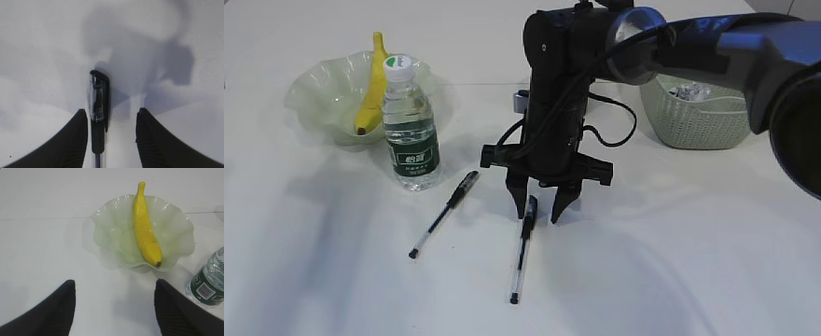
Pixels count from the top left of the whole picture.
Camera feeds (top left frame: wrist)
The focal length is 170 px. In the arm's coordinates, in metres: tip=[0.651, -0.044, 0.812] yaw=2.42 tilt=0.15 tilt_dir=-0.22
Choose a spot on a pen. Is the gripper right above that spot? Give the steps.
Pen: at (98, 113)
Spot straight below the gripper: (111, 107)
Gap right in the picture ≈ -0.009 m
Gap up in the picture ≈ -0.002 m
Picture right, in the arm's axes = (cos(yaw), sin(yaw)) = (cos(2.42), sin(2.42)) = (-0.751, 0.661)
Picture up, in the arm's axes = (-sin(yaw), cos(yaw)) = (-0.661, -0.751)
Move = gap right * picture right + gap up * picture up = -0.009 * (-0.751, 0.661) + (-0.002) * (-0.661, -0.751) = (0.008, -0.004) m
Goal = tip + move = (0.651, -0.044) + (0.008, -0.004) = (0.659, -0.048) m
Length of the move = sqrt(0.008^2 + (-0.004)^2) = 0.009 m
Lined up (within 0.02 m)? 0.009 < 0.02, so yes
